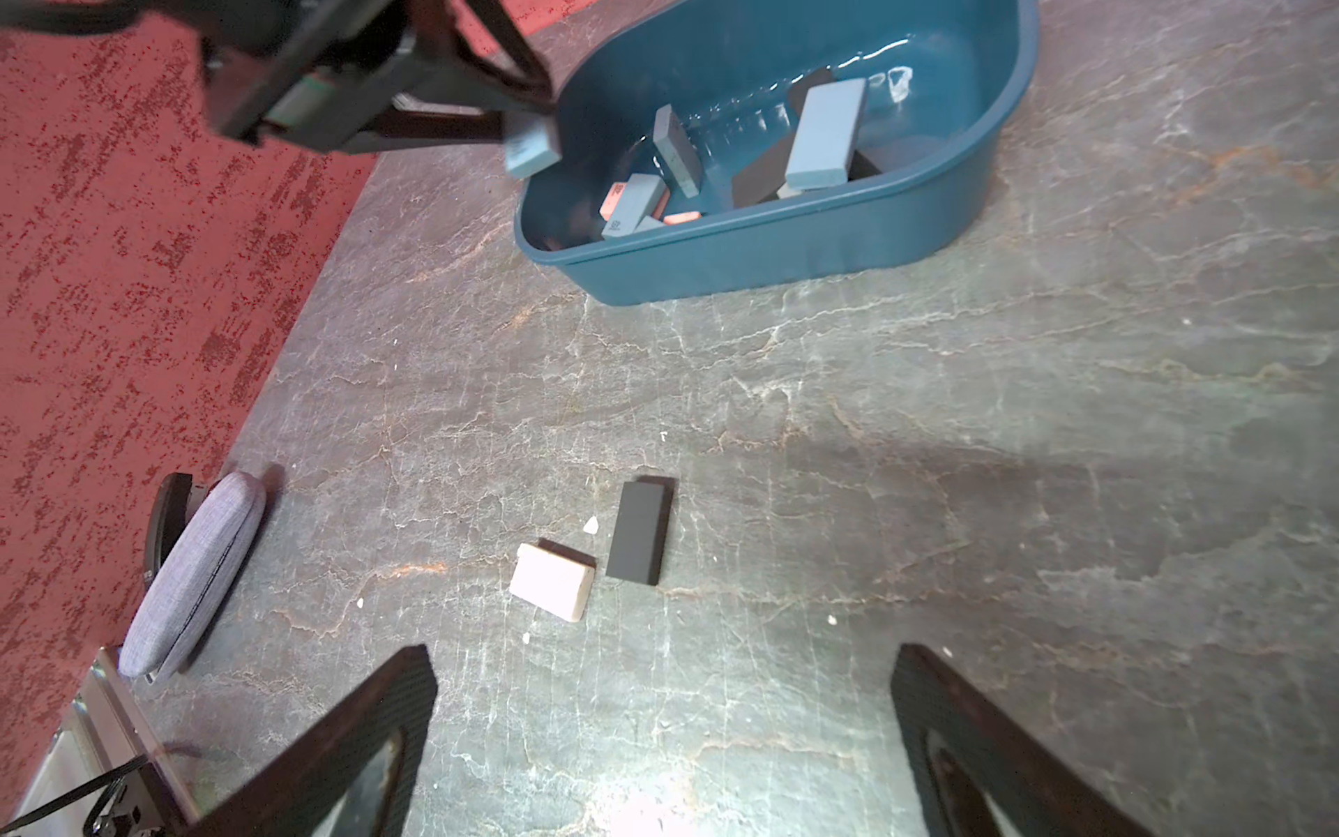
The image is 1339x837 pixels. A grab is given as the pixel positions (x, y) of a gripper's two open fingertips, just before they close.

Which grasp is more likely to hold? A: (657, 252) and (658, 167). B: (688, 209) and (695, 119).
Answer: B

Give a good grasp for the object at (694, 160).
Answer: [[656, 187], [710, 140]]

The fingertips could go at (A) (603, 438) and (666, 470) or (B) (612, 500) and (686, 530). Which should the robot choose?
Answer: B

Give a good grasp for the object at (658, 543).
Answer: [[605, 527], [686, 540]]

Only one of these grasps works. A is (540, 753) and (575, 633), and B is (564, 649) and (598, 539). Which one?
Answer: B

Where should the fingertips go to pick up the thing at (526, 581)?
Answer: [[540, 631], [571, 534]]

